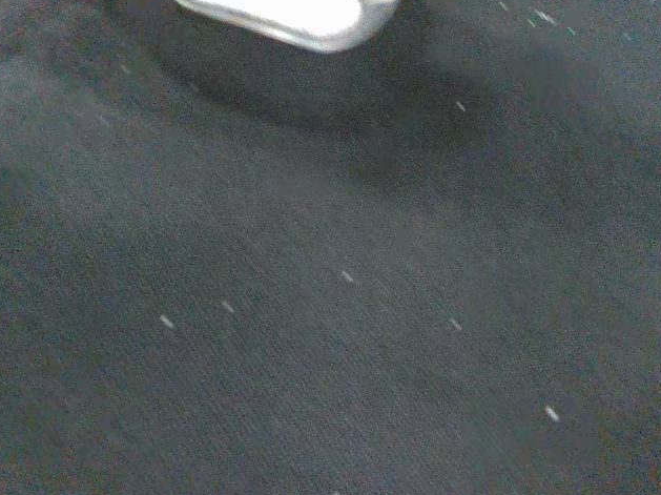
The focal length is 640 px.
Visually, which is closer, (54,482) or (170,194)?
(54,482)

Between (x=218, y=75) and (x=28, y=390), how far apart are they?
3.01 inches

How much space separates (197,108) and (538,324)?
80mm

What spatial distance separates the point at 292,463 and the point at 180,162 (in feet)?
0.202

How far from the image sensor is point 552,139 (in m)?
0.146

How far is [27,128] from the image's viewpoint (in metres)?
0.124

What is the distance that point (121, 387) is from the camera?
0.326 ft

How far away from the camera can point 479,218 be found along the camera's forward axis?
0.425 feet

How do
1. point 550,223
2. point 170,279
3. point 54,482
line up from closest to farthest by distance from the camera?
point 54,482 < point 170,279 < point 550,223

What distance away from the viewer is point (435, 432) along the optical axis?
10.3 cm

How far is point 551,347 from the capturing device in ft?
0.377

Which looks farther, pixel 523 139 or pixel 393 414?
pixel 523 139

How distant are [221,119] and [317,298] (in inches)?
1.81

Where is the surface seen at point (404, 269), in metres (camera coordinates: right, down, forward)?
(0.014, 0.004, 0.119)

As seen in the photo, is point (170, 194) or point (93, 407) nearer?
point (93, 407)

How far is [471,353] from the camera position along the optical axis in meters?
0.112

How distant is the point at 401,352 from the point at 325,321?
0.014m

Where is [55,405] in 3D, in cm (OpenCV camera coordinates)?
(-4.1, 2.3, 9.6)

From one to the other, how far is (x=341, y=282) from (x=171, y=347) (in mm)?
32

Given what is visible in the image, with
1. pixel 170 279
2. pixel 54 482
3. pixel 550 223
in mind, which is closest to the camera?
pixel 54 482

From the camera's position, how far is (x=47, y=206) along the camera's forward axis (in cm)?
11.5

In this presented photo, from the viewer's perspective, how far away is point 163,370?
10.2cm

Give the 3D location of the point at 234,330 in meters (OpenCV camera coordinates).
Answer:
(-0.016, 0.014, 0.107)
